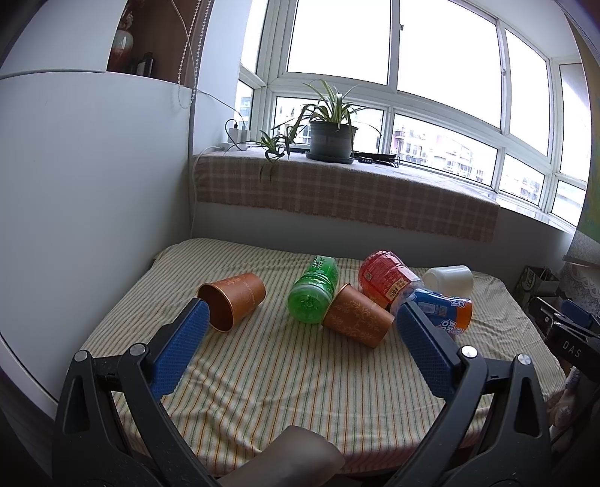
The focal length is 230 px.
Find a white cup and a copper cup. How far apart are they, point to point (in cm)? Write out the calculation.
White cup: at (449, 280), depth ~ 34.8 cm
Copper cup: at (233, 305), depth ~ 26.7 cm
Offset in the image plane ~ 34.9 cm
Depth offset = 34.8 - 26.7 = 8.1 cm
Straight-line distance = sqrt(offset in the image plane**2 + depth offset**2) = sqrt(34.9**2 + 8.1**2) = 35.8 cm
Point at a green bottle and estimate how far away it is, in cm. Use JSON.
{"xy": [314, 293], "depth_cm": 30.3}
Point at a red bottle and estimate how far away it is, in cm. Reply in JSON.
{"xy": [386, 280], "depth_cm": 33.8}
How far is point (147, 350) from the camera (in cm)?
6.2
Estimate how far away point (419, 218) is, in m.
0.560
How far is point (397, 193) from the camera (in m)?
0.545
